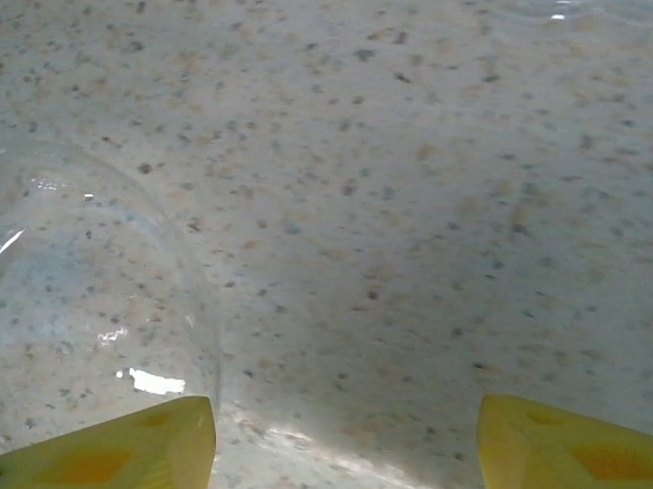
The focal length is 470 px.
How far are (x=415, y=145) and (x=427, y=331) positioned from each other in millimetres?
45

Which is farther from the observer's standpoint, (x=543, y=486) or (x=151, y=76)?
(x=151, y=76)

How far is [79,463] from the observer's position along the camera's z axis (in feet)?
0.237

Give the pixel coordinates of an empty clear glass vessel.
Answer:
(73,278)

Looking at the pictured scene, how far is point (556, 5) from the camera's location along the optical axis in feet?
0.343

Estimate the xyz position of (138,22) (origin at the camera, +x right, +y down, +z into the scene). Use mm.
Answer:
(-56, -66, 141)

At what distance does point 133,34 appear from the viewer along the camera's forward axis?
0.141m

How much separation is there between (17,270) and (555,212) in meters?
0.161

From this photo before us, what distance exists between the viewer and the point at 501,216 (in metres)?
0.108

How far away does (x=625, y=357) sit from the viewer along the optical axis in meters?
0.100

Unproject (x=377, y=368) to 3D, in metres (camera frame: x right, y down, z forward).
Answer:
(0.013, 0.031, 0.117)

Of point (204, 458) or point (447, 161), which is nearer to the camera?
point (204, 458)

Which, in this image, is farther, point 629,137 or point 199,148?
point 199,148

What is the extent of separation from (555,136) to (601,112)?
0.035ft

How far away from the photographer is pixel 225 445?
130 millimetres

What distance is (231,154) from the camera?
0.428 feet

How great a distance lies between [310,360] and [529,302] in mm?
56

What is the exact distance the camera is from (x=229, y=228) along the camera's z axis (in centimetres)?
13.0
